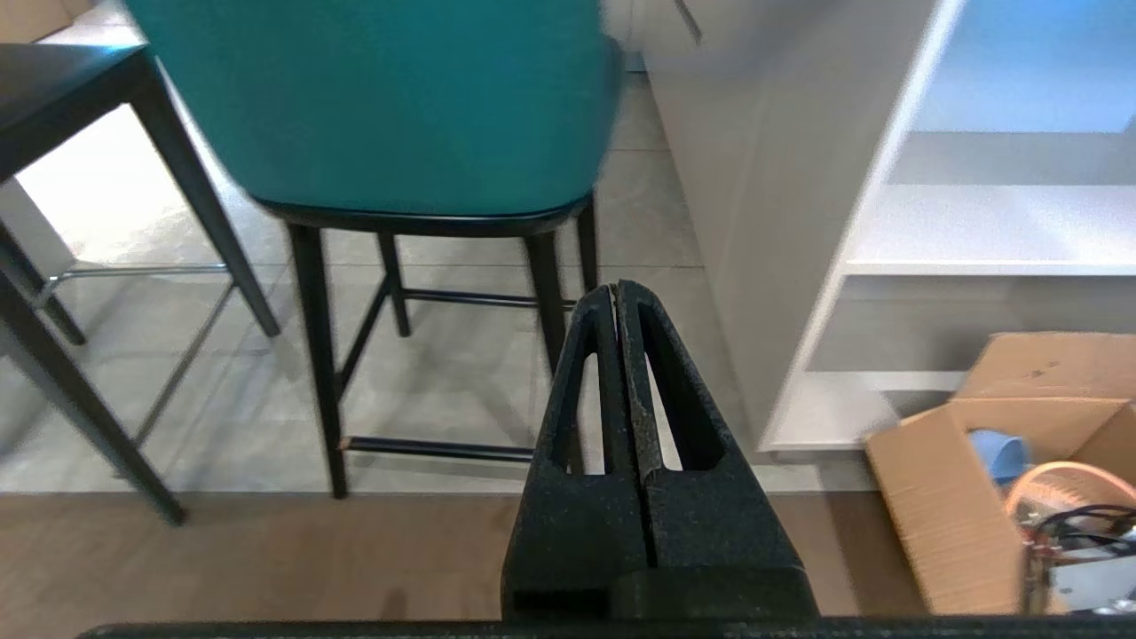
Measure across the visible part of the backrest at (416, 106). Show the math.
Real size ≈ 36.1 cm
Edges: (188, 106), (614, 106)
Size in pixels = 614 - 188 = 426 px
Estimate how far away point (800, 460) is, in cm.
99.1
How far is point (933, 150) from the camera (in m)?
0.834
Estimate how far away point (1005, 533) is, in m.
0.662
